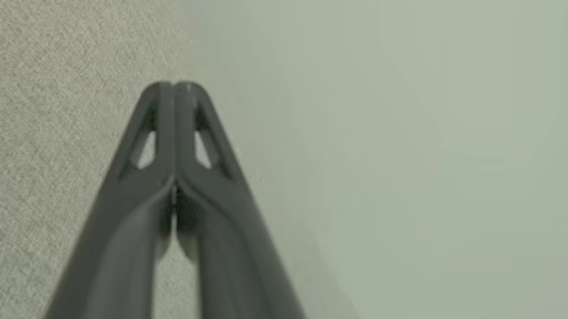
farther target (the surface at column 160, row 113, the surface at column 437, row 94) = surface at column 437, row 94
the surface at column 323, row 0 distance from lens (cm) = 76
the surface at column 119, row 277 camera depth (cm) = 6
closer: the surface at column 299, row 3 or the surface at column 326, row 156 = surface at column 299, row 3
